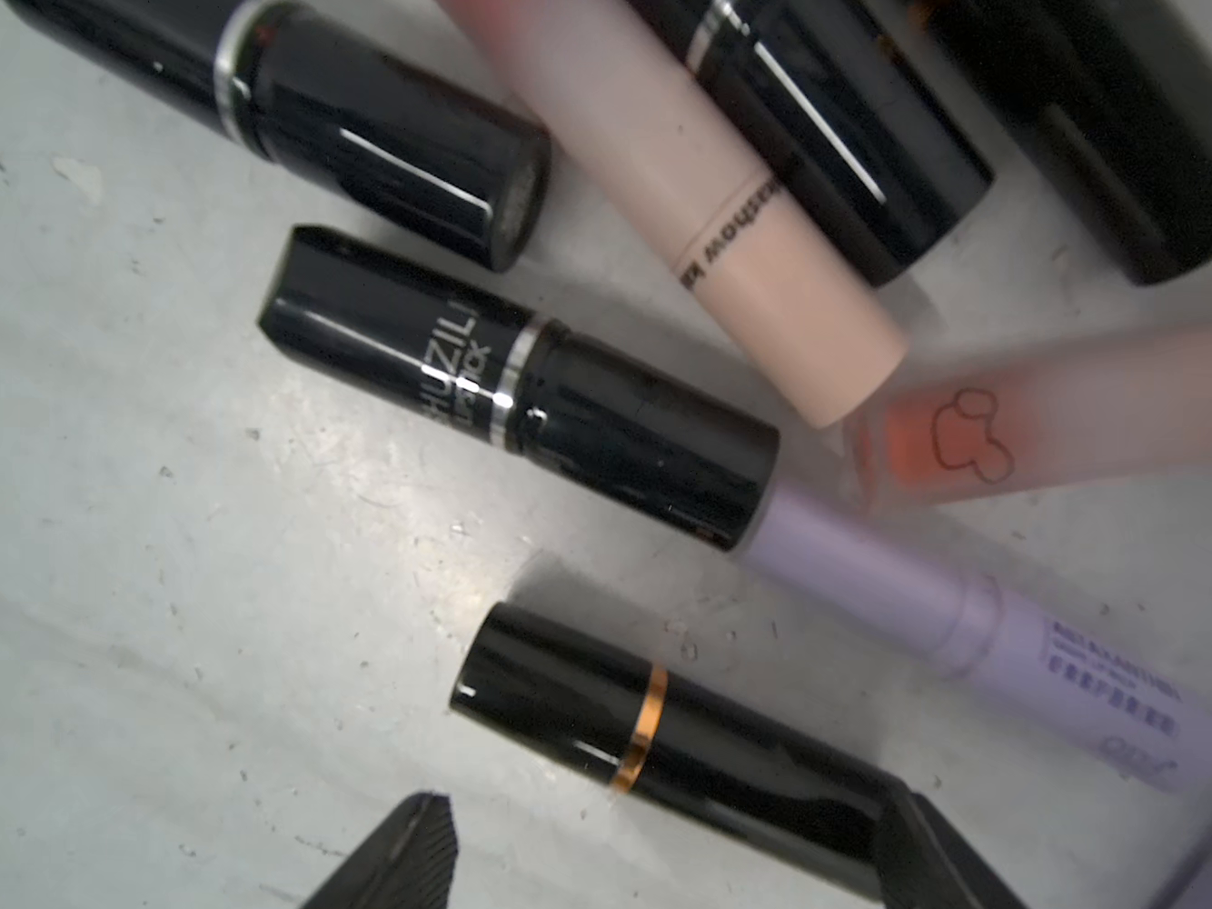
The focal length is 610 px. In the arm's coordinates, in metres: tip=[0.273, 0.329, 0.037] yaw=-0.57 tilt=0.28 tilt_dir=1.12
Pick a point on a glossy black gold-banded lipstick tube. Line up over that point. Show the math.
Glossy black gold-banded lipstick tube: at (629, 705)
Spot straight below the gripper: (668, 808)
Offset right in the picture ~ -0.007 m
Offset up in the picture ~ 0.016 m
Picture right, in the arm's axes = (cos(yaw), sin(yaw)) = (cos(-0.57), sin(-0.57)) = (0.842, -0.540)
Picture up, in the arm's axes = (-sin(yaw), cos(yaw)) = (0.540, 0.842)
Move = offset right * picture right + offset up * picture up = -0.007 * (0.842, -0.540) + 0.016 * (0.540, 0.842) = (0.003, 0.017) m
New position = tip + move = (0.273, 0.329) + (0.003, 0.017) = (0.276, 0.346) m
Distance to move = sqrt(0.003**2 + 0.017**2) = 0.017 m
Lined up before the move (within 0.02 m)? 0.017 < 0.02, so yes
